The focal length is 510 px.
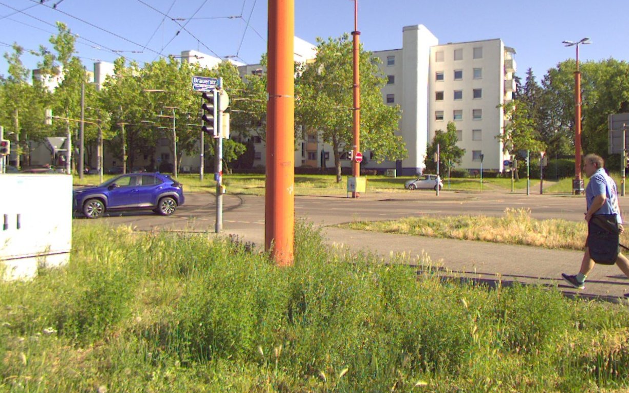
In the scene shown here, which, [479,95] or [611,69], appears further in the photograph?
[611,69]

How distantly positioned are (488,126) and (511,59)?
36.3 ft

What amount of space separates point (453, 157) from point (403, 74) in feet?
44.0

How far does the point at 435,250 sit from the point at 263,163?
3.86 metres

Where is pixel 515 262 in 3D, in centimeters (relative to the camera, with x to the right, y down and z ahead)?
(329, 103, 842)

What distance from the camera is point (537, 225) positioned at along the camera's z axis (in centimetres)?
1198

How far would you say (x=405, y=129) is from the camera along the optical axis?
70766 mm

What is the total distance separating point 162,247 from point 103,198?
1119cm

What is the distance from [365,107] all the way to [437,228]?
43.5m

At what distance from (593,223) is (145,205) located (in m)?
15.6

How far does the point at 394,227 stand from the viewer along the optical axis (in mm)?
13054

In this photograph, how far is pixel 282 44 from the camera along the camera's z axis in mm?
7543

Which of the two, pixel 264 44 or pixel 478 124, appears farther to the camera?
pixel 478 124

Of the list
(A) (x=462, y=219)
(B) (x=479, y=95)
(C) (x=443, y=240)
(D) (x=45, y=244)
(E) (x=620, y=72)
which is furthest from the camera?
(E) (x=620, y=72)

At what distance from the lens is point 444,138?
5932 centimetres

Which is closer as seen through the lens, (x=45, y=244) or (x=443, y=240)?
(x=45, y=244)

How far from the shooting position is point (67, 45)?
44.3m

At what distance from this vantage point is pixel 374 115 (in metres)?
55.6

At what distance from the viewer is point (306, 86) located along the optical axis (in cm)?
5405

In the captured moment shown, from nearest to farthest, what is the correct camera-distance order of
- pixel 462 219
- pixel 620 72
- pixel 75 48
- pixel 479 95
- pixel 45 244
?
pixel 45 244
pixel 462 219
pixel 75 48
pixel 479 95
pixel 620 72

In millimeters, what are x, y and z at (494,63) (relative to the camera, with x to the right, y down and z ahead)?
(24676, -17627, 68958)

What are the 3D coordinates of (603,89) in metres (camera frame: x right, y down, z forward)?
(44.22, -15.77, 77.36)

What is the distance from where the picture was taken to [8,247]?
21.9ft
